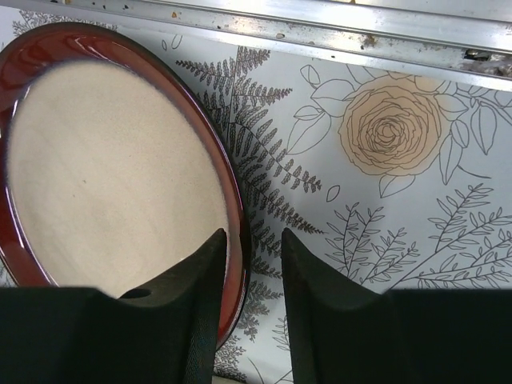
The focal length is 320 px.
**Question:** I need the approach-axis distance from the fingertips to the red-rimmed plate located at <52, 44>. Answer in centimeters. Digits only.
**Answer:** 8.4

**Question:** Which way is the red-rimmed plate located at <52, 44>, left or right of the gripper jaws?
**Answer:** left

